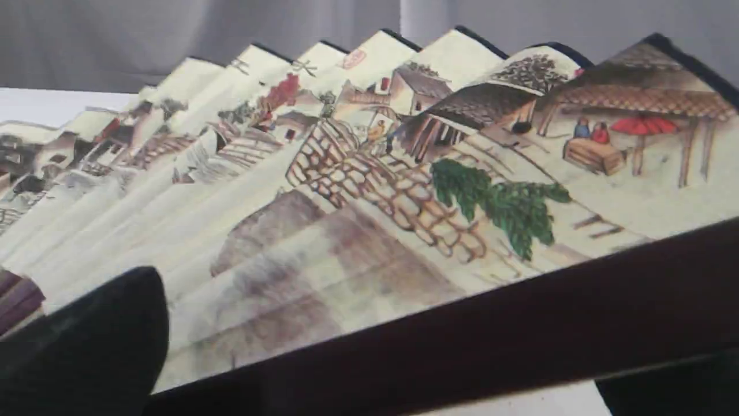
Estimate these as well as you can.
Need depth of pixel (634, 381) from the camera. About 0.101m.
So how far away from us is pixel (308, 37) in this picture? About 1.146m.
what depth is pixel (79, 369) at About 0.087m.
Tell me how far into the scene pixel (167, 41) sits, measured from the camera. About 1.345m.
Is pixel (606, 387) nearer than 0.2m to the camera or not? Yes.
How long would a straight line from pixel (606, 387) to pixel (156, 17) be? About 1.431m.
